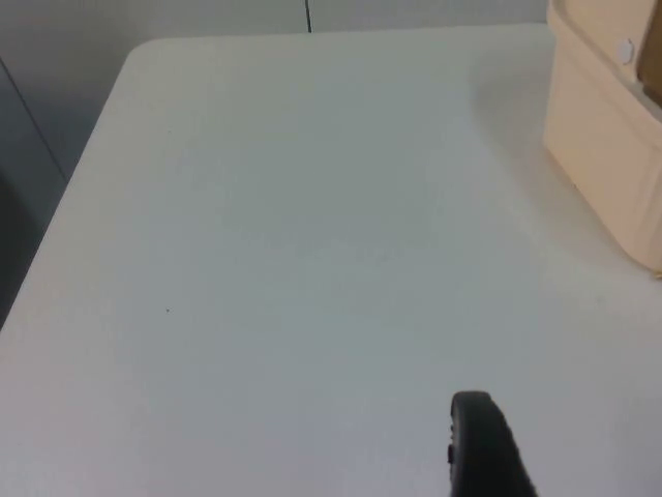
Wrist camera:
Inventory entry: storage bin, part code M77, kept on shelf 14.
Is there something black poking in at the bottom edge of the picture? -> Yes, there is.
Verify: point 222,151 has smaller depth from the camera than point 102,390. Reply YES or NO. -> NO.
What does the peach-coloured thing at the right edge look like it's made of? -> It looks like it's made of smooth plastic.
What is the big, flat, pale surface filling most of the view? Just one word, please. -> Table
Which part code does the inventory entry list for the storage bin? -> The storage bin's part code is M77.
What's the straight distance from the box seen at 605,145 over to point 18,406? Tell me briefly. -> It comes to 461 mm.
